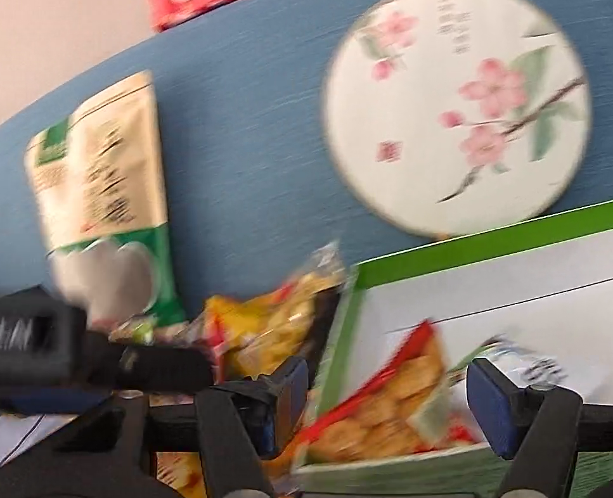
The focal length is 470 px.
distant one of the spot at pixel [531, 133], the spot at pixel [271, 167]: The spot at pixel [271, 167]
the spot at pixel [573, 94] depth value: 0.277 m
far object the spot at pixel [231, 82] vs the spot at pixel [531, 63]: The spot at pixel [231, 82]
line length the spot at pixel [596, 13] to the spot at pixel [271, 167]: 0.302 m
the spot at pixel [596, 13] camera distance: 0.296 m
